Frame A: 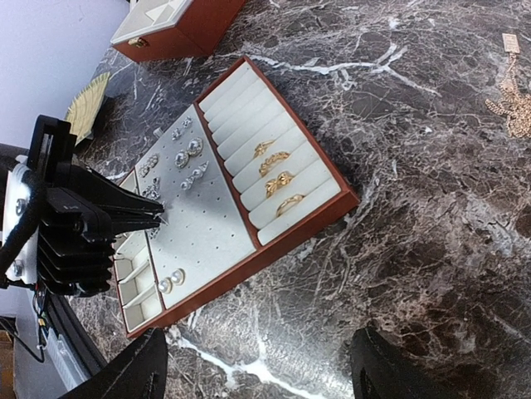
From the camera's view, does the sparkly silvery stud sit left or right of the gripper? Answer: left
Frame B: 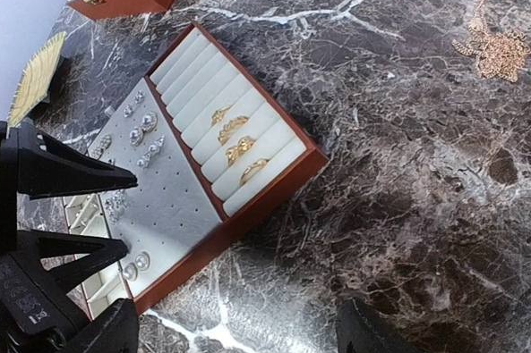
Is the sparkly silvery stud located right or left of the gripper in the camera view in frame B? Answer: left
